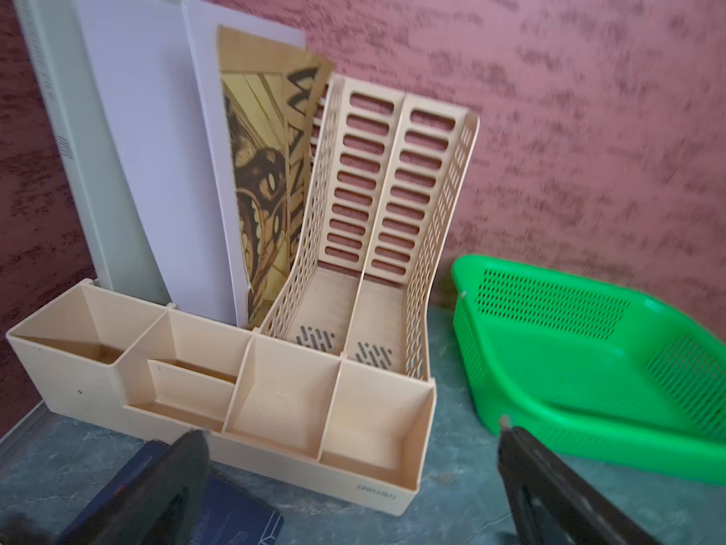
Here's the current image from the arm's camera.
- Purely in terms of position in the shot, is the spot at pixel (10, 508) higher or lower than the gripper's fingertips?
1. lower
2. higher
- 1
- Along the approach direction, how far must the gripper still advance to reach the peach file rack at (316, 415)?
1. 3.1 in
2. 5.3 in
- 2
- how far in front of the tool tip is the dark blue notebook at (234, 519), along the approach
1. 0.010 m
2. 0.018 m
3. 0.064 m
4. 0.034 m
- 3
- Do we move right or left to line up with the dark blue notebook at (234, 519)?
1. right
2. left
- 2
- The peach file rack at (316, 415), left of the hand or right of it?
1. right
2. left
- 2
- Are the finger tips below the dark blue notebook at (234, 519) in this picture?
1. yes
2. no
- 2
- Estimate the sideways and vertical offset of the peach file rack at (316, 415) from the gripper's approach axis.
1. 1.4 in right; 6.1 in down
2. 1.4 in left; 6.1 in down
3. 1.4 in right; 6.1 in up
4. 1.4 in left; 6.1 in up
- 2
